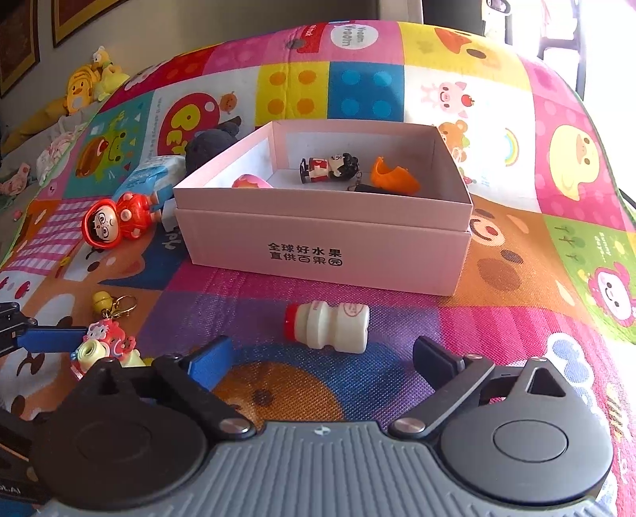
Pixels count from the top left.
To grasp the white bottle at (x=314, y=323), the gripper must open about 2 cm.
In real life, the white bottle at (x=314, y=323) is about 4 cm long.
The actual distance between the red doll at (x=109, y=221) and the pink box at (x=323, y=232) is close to 22 cm.
